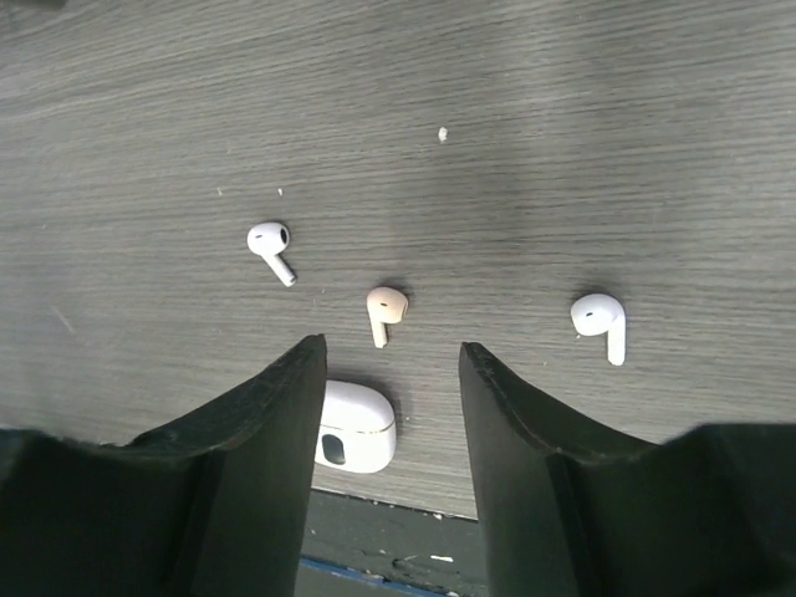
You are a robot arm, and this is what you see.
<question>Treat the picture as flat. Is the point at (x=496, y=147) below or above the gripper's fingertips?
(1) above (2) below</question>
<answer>1</answer>
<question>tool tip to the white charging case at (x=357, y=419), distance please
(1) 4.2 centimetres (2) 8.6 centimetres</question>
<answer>2</answer>
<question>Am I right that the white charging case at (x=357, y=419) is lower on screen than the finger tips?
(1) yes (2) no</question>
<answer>1</answer>
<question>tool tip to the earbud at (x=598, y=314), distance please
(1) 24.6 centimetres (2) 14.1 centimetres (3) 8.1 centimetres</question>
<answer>3</answer>
